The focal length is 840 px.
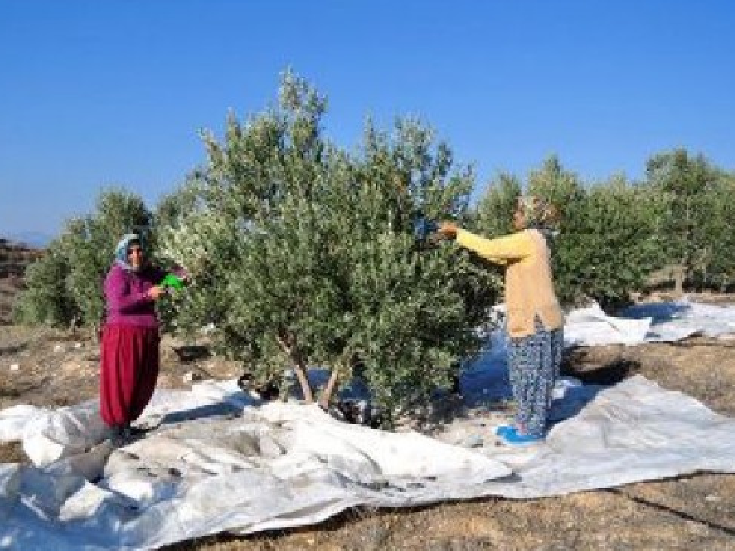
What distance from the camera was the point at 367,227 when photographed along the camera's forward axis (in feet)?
27.1

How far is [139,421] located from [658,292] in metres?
21.4

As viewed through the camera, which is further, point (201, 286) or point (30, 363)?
point (30, 363)

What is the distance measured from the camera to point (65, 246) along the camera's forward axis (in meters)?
15.8

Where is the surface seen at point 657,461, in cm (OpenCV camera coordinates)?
(255, 163, 751)

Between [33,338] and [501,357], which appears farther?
[33,338]

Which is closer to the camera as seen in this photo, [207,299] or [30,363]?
[207,299]

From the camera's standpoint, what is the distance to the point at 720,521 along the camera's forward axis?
6.34 m

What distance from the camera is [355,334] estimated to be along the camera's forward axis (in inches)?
310

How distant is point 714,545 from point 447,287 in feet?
10.5

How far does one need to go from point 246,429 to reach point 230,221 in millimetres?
2185

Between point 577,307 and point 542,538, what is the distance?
38.0 ft

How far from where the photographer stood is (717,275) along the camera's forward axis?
27.7 meters

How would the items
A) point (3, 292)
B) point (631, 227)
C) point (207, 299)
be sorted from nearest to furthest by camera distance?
point (207, 299) → point (631, 227) → point (3, 292)

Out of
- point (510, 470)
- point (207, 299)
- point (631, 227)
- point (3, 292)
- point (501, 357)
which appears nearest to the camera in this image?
point (510, 470)

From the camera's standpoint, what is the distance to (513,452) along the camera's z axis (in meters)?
8.13

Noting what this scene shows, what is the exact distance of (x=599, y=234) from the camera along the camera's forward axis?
55.0 feet

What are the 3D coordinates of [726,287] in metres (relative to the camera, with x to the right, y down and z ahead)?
(12.17, 0.41, 29.09)

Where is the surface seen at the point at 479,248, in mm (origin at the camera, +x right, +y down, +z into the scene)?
(1052, -257, 7977)

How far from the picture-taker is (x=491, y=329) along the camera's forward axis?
379 inches

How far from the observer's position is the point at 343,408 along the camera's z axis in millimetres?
9076

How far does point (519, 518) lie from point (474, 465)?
0.80 m

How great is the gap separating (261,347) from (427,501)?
2.85 m
